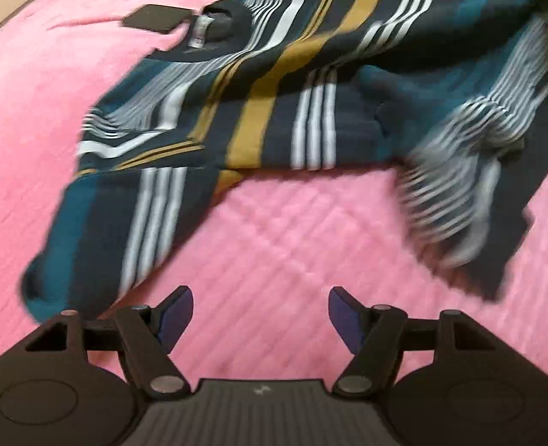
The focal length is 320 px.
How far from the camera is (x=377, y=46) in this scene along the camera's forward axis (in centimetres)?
31.4

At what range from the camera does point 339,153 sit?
0.960 feet

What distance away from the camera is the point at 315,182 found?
29.0 centimetres

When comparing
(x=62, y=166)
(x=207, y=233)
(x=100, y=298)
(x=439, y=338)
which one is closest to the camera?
(x=439, y=338)

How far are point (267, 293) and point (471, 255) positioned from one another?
178mm

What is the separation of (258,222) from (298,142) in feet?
0.296

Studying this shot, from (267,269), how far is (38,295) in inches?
7.82

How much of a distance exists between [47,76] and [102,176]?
1.465ft

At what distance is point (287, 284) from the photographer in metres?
0.251

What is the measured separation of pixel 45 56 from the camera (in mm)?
523

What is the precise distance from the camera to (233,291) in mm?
254

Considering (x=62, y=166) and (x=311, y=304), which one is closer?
(x=311, y=304)

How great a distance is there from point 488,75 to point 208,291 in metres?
0.417

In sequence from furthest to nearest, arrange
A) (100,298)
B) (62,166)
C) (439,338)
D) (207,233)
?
(62,166), (207,233), (100,298), (439,338)

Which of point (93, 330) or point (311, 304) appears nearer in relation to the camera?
point (93, 330)

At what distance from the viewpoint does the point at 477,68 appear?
319mm

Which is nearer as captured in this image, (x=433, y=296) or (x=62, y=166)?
(x=433, y=296)

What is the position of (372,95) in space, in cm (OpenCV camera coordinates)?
(10.9, -14.0, 32.0)

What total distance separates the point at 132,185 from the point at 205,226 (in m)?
0.075

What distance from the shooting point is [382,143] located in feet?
0.969

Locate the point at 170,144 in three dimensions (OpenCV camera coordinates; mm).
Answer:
(-105, -79, 306)

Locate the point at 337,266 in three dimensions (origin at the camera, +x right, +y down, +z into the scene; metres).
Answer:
(0.051, 0.035, 0.253)

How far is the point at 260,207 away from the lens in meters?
0.283
